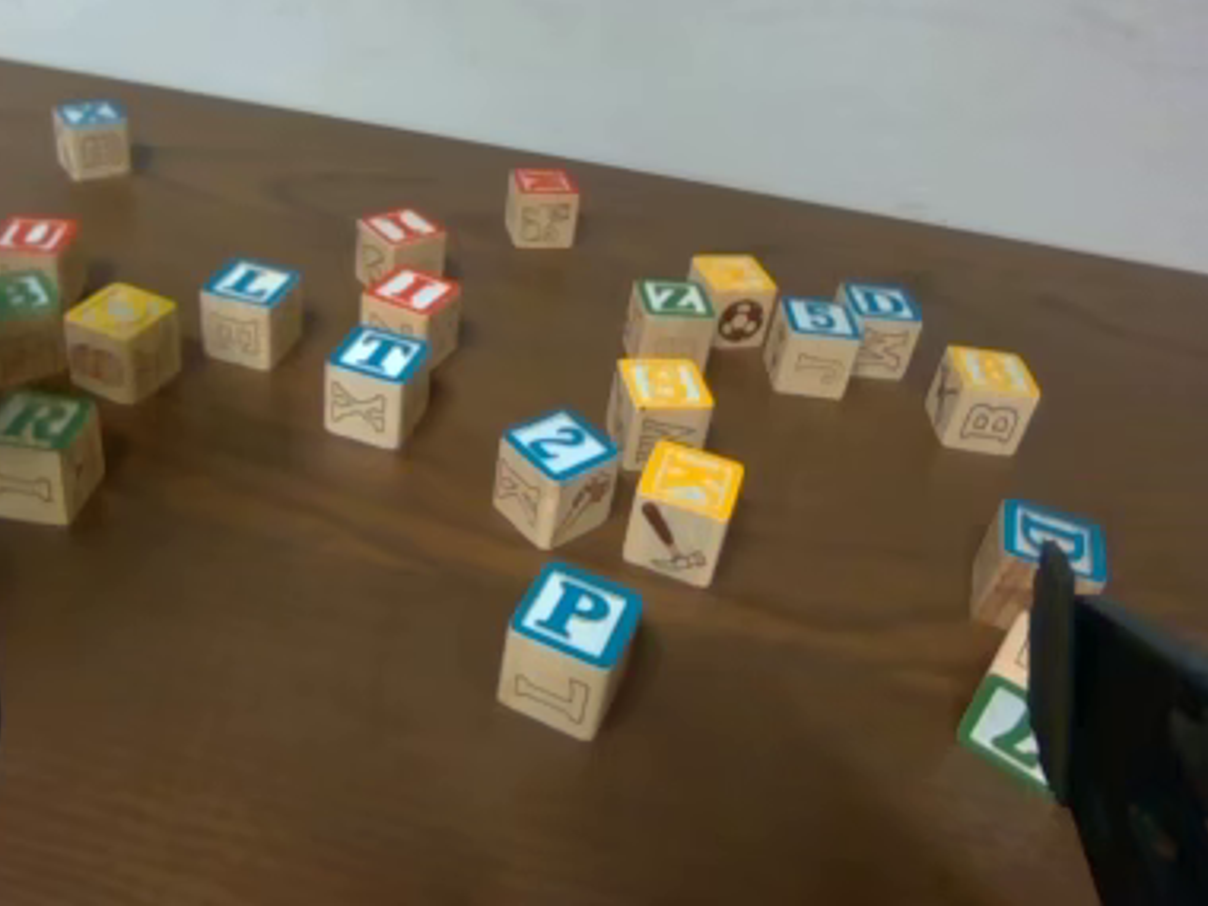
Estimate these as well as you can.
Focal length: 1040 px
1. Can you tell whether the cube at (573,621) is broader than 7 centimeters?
No.
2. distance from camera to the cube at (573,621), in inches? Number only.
10.9
